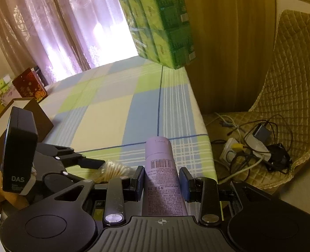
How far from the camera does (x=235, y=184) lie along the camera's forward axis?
0.079 meters

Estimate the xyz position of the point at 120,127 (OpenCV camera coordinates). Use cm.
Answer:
(-7.9, 0.3, 37.5)

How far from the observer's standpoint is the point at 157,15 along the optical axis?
379 mm

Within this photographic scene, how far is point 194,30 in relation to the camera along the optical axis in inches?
22.84

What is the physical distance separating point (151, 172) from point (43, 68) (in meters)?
1.965

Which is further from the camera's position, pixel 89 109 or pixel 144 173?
pixel 89 109

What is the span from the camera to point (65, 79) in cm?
71.3

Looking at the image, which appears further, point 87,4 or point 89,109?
point 87,4

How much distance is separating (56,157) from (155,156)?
0.172m

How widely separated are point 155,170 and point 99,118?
1.083ft

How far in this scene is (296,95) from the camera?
42.2 centimetres

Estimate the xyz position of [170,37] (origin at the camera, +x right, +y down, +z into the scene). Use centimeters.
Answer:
(4.0, -24.9, 41.7)

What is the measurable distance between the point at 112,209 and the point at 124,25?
1.546 metres

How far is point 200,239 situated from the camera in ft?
0.141

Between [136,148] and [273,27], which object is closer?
[136,148]

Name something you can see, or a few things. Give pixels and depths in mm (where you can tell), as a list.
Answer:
- lilac tube [162, 166]: 130 mm
- red box [30, 88]: 557 mm
- brown box [41, 121]: 412 mm
- quilted cover [299, 84]

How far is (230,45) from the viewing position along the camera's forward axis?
606 mm

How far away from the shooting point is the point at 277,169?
476 mm
